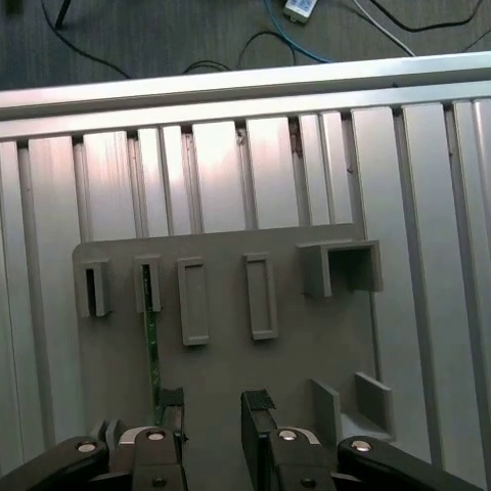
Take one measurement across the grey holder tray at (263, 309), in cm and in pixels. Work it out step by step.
Actual size ≈ 20.6 cm
Opposite edges: (82, 371), (373, 350)
Size in the image = √((373 - 82)² + (371 - 350)²) = 292 px
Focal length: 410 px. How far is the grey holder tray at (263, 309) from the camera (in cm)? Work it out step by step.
Distance = focal length · actual size / size in the image = 410 · 20.6 / 292 = 28.9 cm
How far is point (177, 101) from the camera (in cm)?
30.1
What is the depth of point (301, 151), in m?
0.304
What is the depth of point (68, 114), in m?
0.299
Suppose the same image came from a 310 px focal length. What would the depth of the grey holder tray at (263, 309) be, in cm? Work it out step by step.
Distance = focal length · actual size / size in the image = 310 · 20.6 / 292 = 21.9 cm
